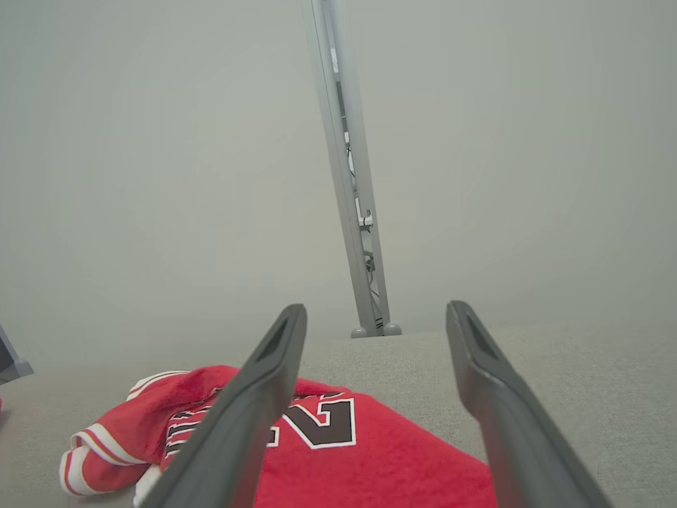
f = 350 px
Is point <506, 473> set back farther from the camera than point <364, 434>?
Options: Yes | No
No
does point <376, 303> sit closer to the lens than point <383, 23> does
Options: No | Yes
No
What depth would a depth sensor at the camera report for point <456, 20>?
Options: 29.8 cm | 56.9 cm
56.9 cm
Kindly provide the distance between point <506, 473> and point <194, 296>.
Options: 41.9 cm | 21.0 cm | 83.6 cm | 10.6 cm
83.6 cm
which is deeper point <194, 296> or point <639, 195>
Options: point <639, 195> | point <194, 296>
point <194, 296>
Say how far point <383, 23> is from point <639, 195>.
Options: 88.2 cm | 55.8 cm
55.8 cm
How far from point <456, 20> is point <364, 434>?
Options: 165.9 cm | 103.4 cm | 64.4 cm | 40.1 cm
64.4 cm
